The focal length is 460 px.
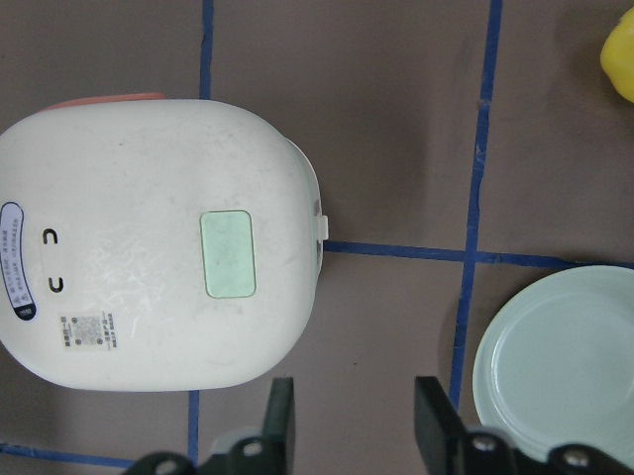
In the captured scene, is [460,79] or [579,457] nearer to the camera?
[579,457]

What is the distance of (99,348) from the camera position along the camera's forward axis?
247mm

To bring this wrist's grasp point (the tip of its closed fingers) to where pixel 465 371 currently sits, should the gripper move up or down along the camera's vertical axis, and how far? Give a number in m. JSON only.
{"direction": "down", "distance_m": 0.067}

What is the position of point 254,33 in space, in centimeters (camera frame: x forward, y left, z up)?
(39.8, 6.0, 17.5)

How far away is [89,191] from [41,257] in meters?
0.05

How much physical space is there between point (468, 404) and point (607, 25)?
350mm

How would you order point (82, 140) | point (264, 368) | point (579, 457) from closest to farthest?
point (579, 457) < point (82, 140) < point (264, 368)

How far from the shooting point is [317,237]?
0.29 m

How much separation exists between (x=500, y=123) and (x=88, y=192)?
1.058 feet

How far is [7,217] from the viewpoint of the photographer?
24.0 cm

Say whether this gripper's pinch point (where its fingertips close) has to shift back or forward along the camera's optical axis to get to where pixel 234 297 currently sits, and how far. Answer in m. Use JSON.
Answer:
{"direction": "forward", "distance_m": 0.078}

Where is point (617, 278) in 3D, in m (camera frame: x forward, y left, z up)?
(0.383, -0.247, -0.037)

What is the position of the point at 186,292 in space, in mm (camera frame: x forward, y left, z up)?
(238, 71, -30)

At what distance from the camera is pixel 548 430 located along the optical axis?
1.366 ft

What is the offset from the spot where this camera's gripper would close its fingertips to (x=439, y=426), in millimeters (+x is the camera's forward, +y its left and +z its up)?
(-35, -21, 8)

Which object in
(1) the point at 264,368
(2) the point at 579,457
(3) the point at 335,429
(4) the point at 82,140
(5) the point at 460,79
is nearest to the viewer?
(2) the point at 579,457

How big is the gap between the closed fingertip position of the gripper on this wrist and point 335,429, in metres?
0.31

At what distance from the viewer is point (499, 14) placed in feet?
1.25

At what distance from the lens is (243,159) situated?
23.1 centimetres

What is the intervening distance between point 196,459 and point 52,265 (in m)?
0.30

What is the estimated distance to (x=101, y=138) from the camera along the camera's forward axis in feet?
0.77

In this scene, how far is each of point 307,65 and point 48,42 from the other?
23.9 centimetres

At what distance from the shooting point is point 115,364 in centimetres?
24.9

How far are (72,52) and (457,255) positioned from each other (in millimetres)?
393

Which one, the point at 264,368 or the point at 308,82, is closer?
the point at 264,368

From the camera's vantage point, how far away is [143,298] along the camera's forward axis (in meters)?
0.24

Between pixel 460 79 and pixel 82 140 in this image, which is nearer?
pixel 82 140
